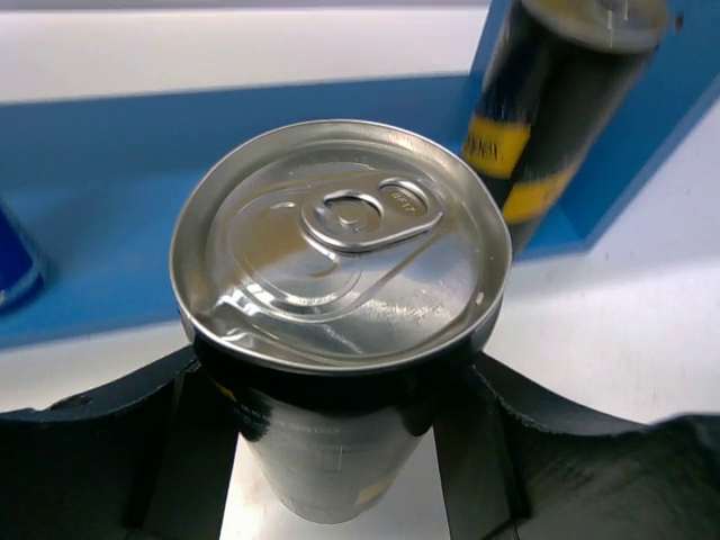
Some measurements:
depth to the spot at 513,97: 17.9 centimeters
depth to the spot at 554,63: 16.4 centimeters
depth to the spot at 297,65: 38.8 centimeters
depth to the spot at 456,515: 10.5 centimeters
depth to the spot at 566,90: 17.0 centimeters
depth to the spot at 300,205: 7.0 centimeters
